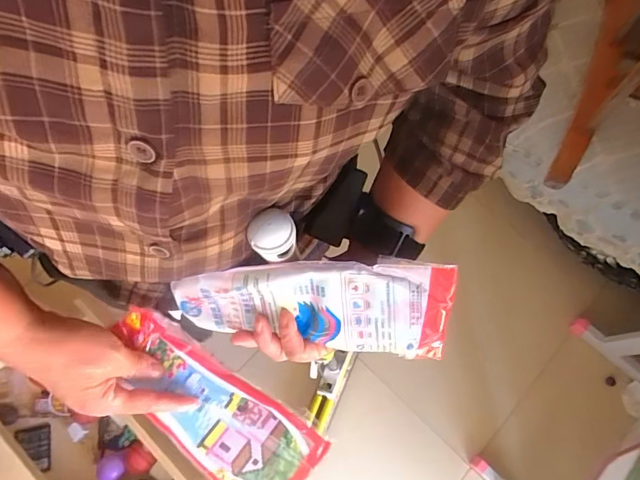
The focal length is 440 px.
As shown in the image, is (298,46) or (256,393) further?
(256,393)

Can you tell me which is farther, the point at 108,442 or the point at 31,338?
the point at 108,442

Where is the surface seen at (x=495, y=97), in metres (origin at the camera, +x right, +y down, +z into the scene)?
(0.130, -0.106, 0.323)

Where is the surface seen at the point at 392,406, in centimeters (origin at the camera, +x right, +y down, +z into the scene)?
(19.9, 45.9, 121.8)

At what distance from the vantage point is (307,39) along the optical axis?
0.620 ft

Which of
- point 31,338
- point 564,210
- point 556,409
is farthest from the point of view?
point 556,409

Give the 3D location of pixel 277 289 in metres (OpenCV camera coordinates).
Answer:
(-0.033, 0.038, 0.340)

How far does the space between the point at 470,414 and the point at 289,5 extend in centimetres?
131.5

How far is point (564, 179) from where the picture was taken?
3.071 feet

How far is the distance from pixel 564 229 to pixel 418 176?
0.983 meters

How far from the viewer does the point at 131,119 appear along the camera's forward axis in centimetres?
18.8

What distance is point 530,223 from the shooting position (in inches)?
67.34

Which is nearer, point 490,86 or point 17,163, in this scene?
point 17,163

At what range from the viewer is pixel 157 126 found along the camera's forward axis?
0.626 ft

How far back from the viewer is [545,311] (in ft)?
5.059

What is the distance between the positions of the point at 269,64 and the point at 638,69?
882 millimetres

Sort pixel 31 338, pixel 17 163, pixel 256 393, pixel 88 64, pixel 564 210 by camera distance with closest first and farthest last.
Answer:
pixel 88 64 → pixel 17 163 → pixel 31 338 → pixel 256 393 → pixel 564 210

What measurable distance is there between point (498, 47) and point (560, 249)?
153.0cm

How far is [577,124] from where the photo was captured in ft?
3.228

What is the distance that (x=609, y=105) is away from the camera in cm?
84.6

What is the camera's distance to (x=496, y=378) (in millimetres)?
1360

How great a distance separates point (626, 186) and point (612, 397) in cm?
68.9

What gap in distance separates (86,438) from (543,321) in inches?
55.19
